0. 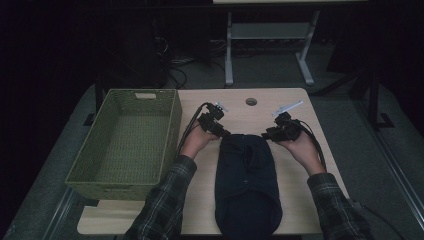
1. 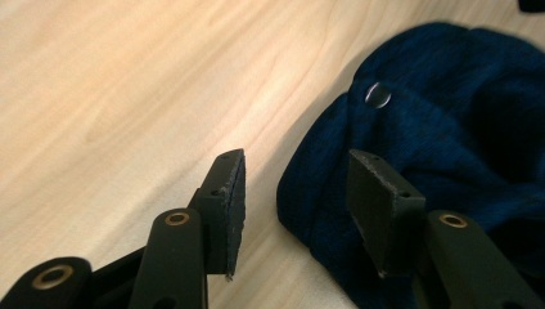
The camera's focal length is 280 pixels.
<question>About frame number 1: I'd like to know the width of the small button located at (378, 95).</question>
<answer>1.1 cm</answer>
